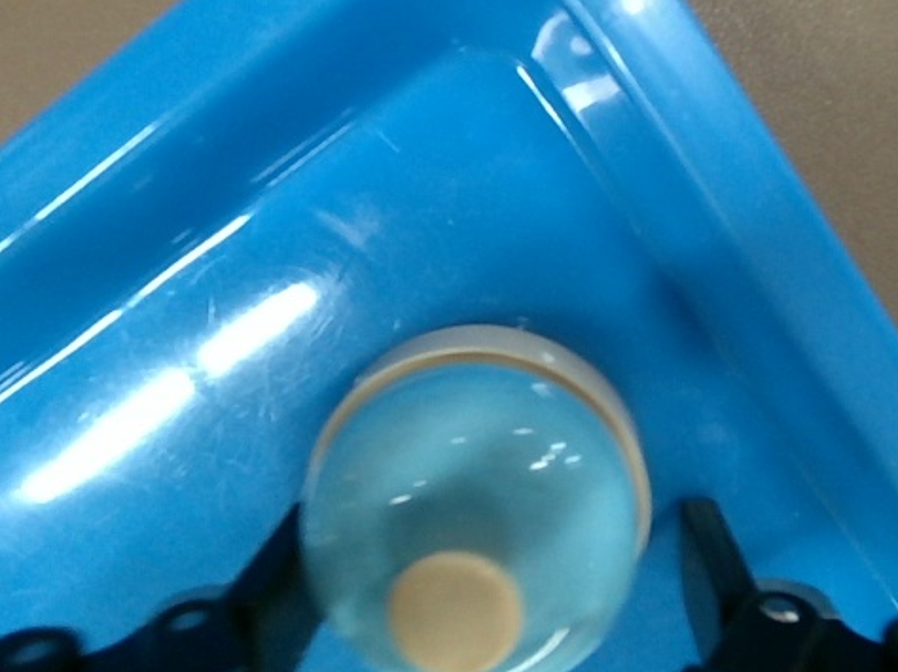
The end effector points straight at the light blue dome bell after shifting 0 centimetres left and 3 centimetres up.
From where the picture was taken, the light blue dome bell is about 11 centimetres away.
